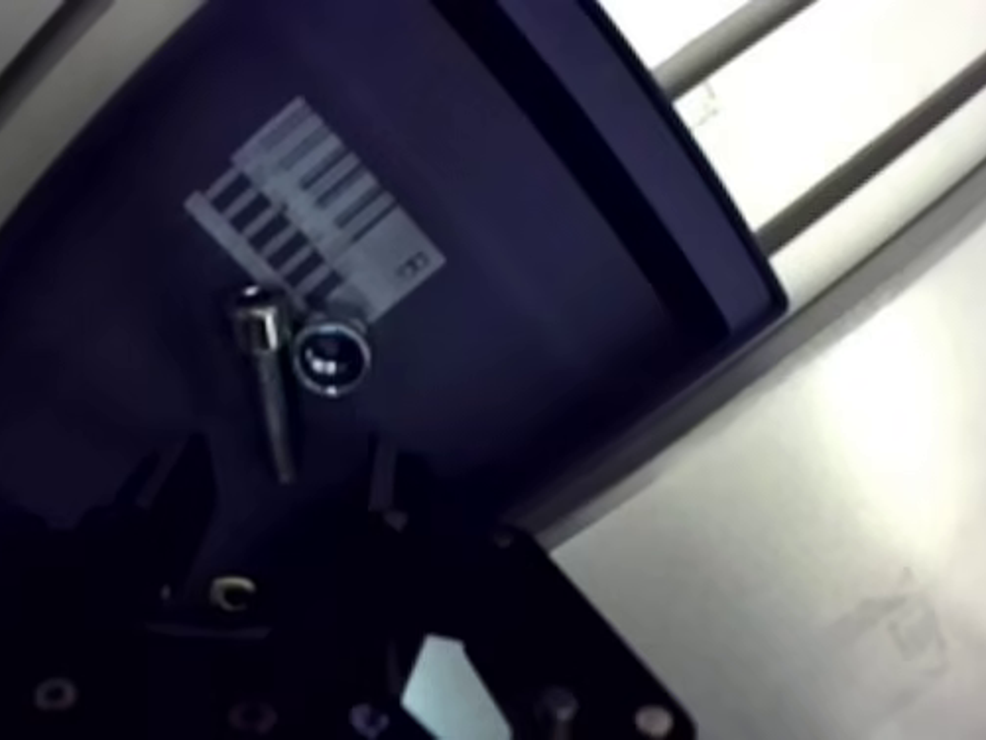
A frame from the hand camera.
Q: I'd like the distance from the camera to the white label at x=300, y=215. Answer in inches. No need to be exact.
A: Approx. 6 inches.
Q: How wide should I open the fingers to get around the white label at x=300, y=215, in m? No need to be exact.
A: Approx. 0.04 metres.
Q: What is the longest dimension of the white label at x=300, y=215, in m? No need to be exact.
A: Approx. 0.05 metres.
